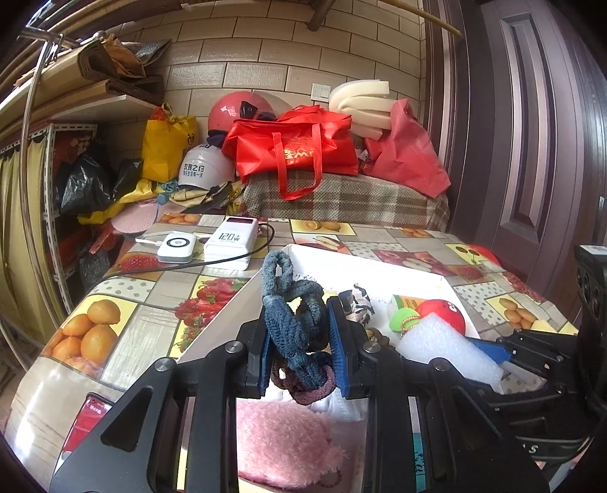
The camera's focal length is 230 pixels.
If you stretched a string from point column 322, row 429 straight to point column 220, row 265, how long would it be? Report lengths in inches. Leave out the unit. 10.9
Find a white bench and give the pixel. not in view
Find a fruit-print tablecloth. Give the pixel, then the depth in inches. column 125, row 325, 7.3 inches
